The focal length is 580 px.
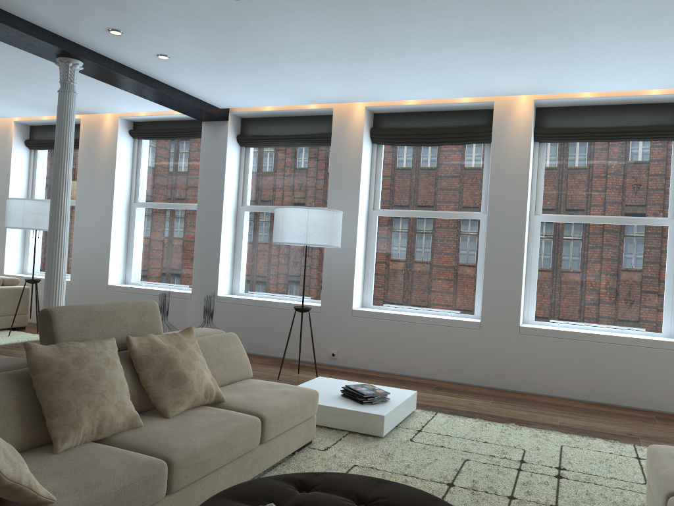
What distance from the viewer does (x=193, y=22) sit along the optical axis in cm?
448

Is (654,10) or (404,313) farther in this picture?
(404,313)

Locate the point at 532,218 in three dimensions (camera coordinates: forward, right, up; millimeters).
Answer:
(6285, 2101, 372)

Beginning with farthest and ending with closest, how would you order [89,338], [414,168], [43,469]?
[414,168] → [89,338] → [43,469]

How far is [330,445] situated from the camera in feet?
12.7

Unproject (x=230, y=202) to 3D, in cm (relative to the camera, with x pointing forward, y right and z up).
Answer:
(754, -137, 65)

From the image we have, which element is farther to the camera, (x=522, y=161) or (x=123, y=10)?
(x=522, y=161)

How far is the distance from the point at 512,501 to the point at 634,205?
3.95 meters

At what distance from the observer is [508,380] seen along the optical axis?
6012 mm

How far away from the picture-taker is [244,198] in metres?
7.70

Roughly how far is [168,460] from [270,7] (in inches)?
122

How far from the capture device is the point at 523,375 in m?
5.96

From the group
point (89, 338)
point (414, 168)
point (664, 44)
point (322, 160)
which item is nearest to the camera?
point (89, 338)

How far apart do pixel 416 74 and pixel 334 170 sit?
1758 mm

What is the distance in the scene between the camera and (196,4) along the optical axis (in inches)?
164

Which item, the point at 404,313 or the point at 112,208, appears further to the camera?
the point at 112,208

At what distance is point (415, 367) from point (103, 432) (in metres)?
4.25

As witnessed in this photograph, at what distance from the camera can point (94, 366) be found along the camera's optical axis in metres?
2.68

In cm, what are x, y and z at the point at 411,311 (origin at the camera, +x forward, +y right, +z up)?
(676, 87, -67)

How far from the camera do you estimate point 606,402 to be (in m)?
5.66

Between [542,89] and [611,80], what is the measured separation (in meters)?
0.62

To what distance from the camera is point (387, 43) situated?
4.66m

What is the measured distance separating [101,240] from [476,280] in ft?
16.8
